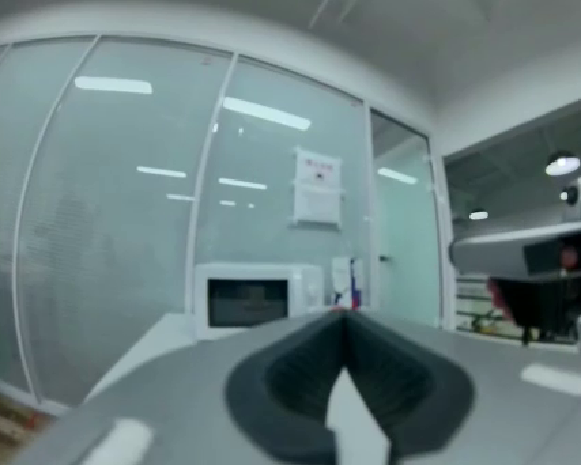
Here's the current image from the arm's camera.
What is the depth value of pixel (x=393, y=180)? (in mm)
Answer: 1931 mm
Of pixel (x=271, y=192) and pixel (x=512, y=151), is the latter farther from the camera? Yes or no?
Answer: yes
Determine whether pixel (x=159, y=165) or pixel (x=376, y=147) is closer to the camera.
Answer: pixel (x=159, y=165)
